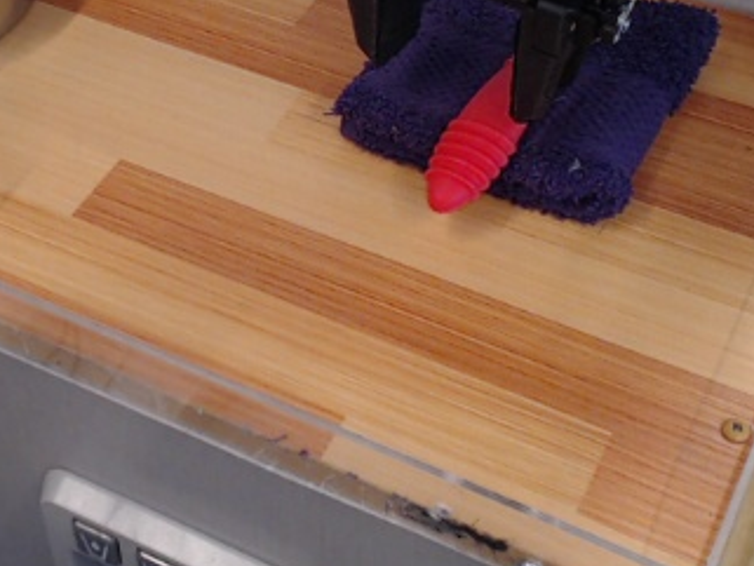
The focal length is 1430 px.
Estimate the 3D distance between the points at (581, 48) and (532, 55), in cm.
2.7
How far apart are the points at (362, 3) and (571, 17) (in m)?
0.073
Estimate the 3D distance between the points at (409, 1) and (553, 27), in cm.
7.0
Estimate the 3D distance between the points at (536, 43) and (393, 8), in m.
0.060
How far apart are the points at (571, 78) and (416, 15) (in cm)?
5.9
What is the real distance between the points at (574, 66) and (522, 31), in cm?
3.6
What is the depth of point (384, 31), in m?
0.466
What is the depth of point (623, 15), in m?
0.417
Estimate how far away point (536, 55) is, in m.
0.425
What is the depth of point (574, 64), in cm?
45.0
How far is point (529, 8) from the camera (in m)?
0.416
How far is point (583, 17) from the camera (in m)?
0.418
